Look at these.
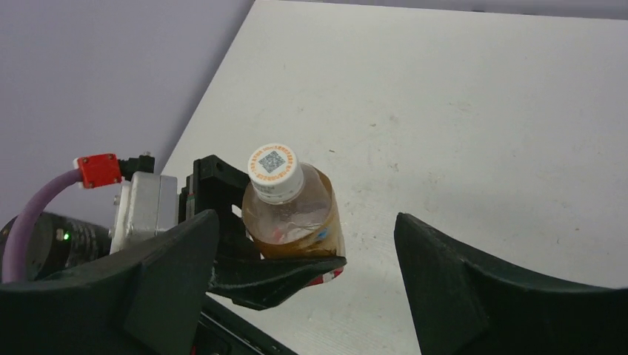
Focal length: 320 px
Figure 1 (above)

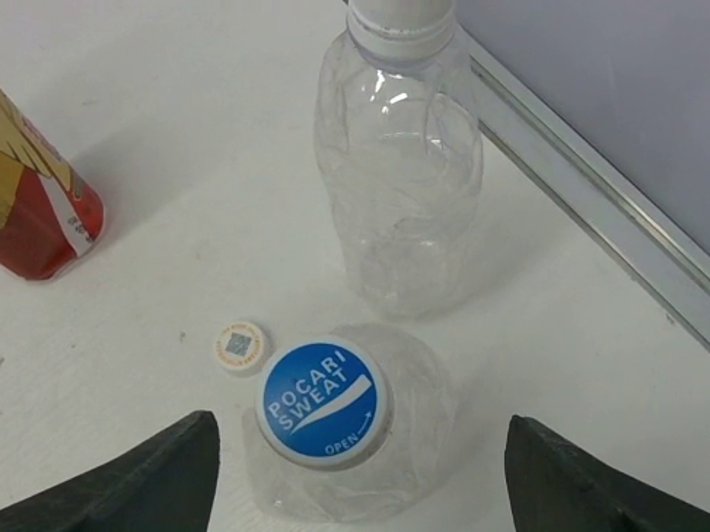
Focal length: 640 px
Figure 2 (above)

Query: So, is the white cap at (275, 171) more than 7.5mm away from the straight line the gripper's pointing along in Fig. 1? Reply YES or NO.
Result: YES
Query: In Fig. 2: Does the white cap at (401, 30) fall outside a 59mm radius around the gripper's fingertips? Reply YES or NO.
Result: YES
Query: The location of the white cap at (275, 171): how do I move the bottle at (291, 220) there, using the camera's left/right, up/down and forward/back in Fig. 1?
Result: Left 7mm, then up 30mm, then back 28mm
